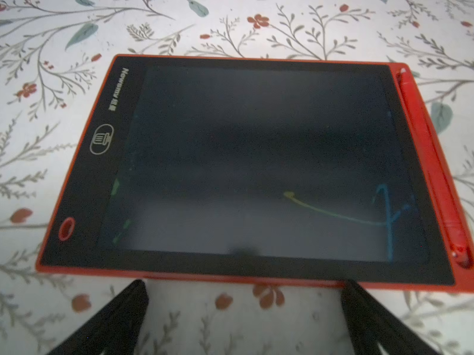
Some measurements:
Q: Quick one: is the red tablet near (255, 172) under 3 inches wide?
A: no
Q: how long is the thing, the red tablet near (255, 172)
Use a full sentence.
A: End to end, the red tablet near (255, 172) spans about 8.9 inches.
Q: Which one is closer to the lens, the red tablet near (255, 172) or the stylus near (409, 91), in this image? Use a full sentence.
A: Between the red tablet near (255, 172) and the stylus near (409, 91), the one more in the foreground is the red tablet.
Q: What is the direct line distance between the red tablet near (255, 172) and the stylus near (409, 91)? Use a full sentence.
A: The distance separating the red tablet near (255, 172) and the stylus near (409, 91) is roughly 4.8 inches.
